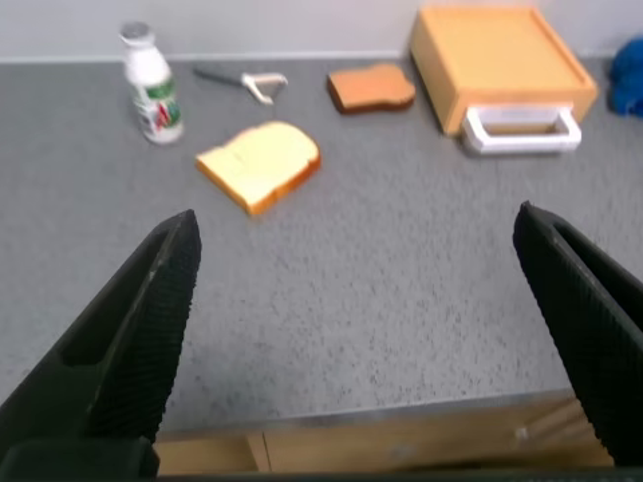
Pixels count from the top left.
(1) depth of the spot at [350, 309]
Give it in centimeters.
Solution: 44.1 centimetres
(2) What's the distance from my viewpoint to the spot at [391, 305]? Give it in centimeters.
Solution: 44.6 centimetres
(3) Would you say the spot at [620, 430] sits under 5 centimetres away from the camera? (yes/no)
Solution: no
(4) Please tell me whether the spot at [359, 276] or the spot at [386, 79] is farther from the camera.
Solution: the spot at [386, 79]
(5) Is the spot at [286, 66] nearer the camera than the spot at [148, 172] is? (yes/no)
Solution: no
